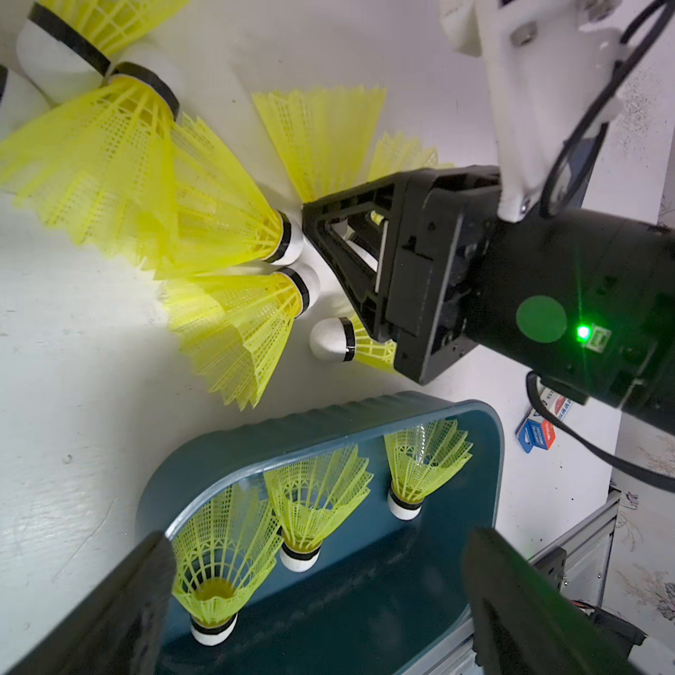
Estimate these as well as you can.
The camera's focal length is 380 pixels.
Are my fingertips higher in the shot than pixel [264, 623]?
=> Yes.
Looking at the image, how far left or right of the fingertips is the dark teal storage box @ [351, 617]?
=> 1.9cm to the right, approximately.
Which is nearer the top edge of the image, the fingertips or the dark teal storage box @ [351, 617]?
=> The fingertips are closer to the top edge than the dark teal storage box @ [351, 617].
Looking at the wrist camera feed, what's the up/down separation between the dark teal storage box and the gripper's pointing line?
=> Just 20.0cm down.
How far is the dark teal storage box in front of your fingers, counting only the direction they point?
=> 9.1cm in the pointing direction.
